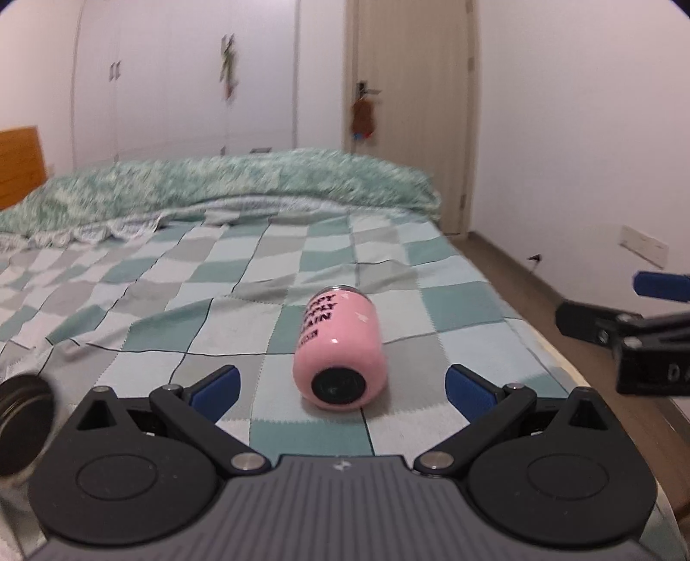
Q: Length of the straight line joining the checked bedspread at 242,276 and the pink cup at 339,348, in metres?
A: 0.322
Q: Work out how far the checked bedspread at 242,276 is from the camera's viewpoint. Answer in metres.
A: 0.514
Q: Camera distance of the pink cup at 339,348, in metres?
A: 0.246
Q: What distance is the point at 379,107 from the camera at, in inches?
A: 68.6
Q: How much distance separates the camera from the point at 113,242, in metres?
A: 0.672
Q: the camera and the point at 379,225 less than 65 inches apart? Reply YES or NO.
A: YES
